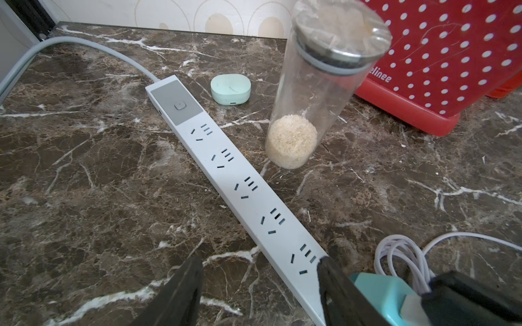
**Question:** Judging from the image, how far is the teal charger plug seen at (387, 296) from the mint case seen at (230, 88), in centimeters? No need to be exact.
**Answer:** 26 cm.

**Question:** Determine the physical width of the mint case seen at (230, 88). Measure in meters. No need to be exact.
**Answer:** 0.06 m.

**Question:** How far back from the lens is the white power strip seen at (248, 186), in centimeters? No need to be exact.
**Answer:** 19 cm.

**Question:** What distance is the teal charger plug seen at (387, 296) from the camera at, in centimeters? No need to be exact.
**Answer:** 12 cm.

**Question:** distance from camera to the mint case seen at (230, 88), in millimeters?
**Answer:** 263 mm.

